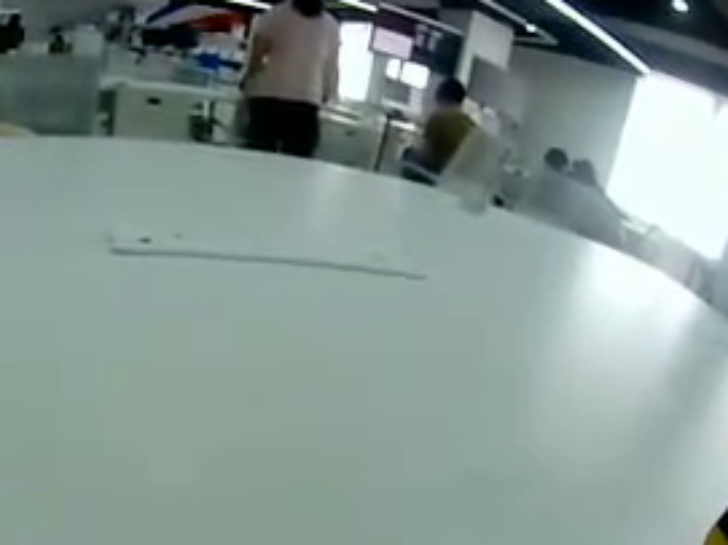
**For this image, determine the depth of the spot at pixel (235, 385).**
About 28.5 cm

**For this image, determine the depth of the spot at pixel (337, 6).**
About 605.2 cm

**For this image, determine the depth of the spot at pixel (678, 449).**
About 41.7 cm

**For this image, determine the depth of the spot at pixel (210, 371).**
About 28.9 cm

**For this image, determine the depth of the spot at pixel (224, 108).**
About 317.8 cm

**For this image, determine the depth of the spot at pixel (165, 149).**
About 90.8 cm

